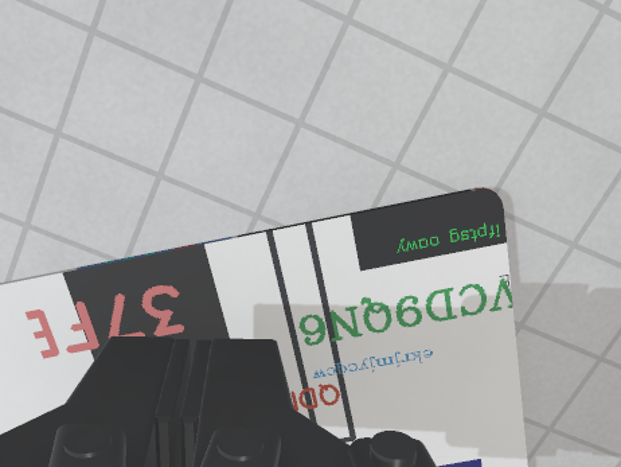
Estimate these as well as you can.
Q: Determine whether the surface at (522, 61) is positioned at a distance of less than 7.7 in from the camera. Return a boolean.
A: true
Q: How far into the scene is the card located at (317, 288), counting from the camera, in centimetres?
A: 10.6 cm
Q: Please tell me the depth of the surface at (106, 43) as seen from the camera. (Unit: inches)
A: 3.6 in
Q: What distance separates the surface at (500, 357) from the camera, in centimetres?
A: 11.2 cm
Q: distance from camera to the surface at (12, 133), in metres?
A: 0.096 m
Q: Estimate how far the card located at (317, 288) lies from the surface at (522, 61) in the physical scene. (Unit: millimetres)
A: 41 mm
